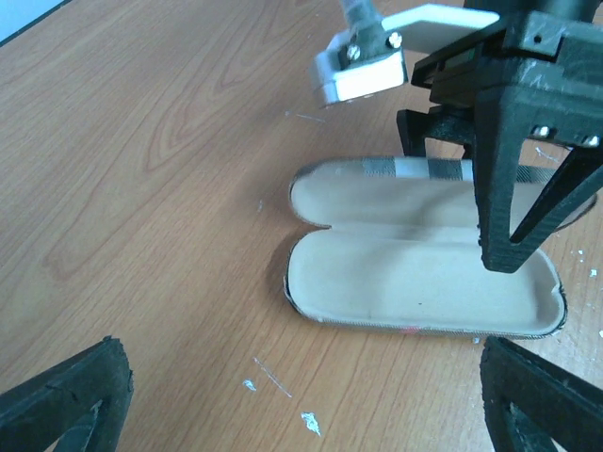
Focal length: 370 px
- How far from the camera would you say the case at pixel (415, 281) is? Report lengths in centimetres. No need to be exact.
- Around 23 cm.
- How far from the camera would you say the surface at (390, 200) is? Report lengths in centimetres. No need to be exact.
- Around 22 cm.
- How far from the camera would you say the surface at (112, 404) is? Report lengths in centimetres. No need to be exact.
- Around 9 cm.
